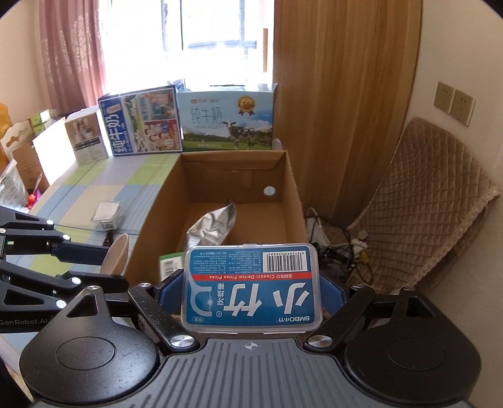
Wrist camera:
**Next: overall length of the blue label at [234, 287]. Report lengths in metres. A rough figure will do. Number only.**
0.07

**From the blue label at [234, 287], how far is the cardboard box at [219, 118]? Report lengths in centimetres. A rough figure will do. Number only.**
57

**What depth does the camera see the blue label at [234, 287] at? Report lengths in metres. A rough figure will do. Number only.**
0.12

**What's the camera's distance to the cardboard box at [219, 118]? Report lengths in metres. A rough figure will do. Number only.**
0.60

